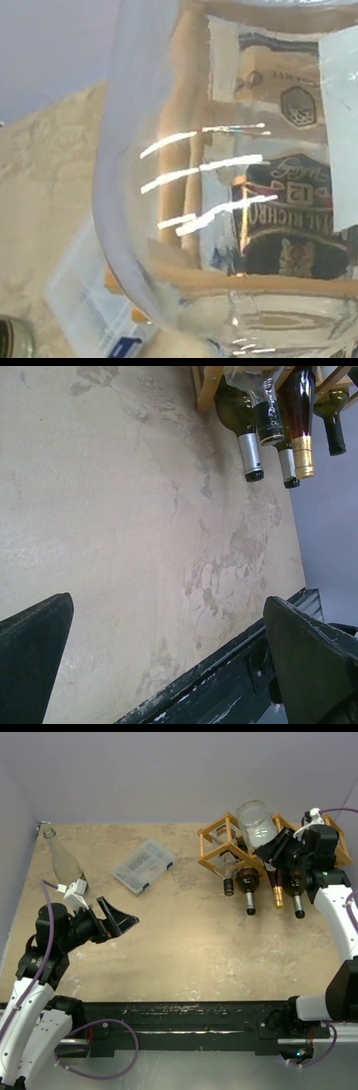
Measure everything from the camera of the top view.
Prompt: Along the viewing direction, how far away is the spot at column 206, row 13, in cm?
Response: 12.6

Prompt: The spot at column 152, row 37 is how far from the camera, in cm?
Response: 12.9

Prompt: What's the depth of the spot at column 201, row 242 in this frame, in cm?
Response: 11.0

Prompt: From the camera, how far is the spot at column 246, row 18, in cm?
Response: 12.4

